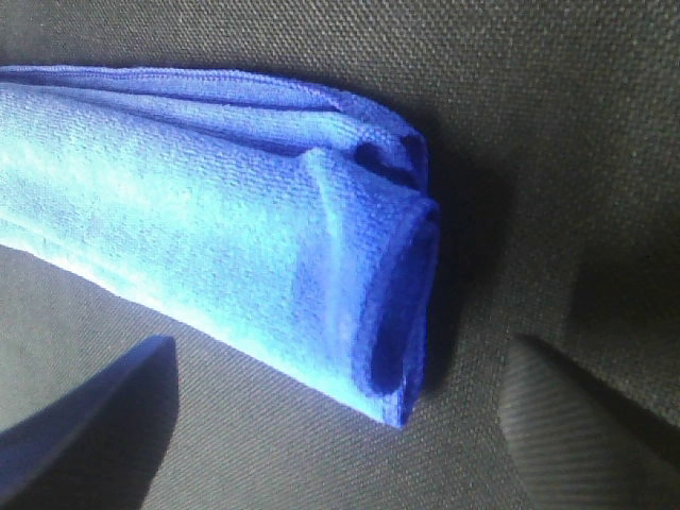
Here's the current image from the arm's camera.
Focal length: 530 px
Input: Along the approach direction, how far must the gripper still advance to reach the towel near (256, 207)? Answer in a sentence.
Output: Along where the gripper points, the separation between its tips and the towel near (256, 207) is 3.1 centimeters.
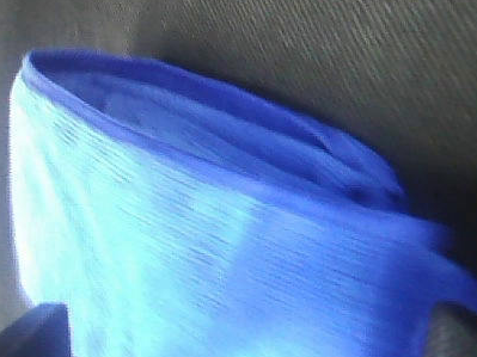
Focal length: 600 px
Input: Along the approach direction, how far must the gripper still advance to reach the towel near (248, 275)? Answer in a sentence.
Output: Along where the gripper points, the separation between its tips and the towel near (248, 275) is 2.2 centimeters.
